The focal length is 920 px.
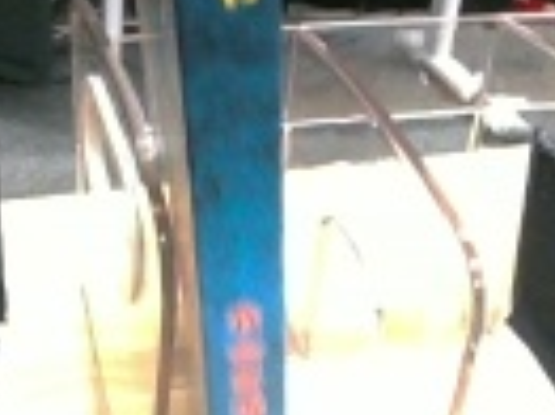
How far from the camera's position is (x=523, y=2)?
7.938 ft

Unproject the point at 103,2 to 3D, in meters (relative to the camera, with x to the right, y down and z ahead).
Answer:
(-0.346, -0.407, 1.773)

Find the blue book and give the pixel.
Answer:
(218,158)

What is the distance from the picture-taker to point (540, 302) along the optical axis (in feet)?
0.34

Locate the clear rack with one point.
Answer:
(396, 268)

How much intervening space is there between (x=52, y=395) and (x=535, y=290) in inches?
10.40

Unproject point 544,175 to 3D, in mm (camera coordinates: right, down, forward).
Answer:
(28, -4, 100)

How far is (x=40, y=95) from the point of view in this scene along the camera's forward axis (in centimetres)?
182.1

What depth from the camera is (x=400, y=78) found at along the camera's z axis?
34.3 cm

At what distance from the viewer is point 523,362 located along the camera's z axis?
37.8 cm

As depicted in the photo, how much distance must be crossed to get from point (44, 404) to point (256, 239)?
0.29 meters

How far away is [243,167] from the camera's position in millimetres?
70

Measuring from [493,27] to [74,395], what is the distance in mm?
205

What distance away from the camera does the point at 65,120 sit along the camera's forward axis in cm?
175.9

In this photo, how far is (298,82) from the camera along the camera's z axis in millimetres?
326
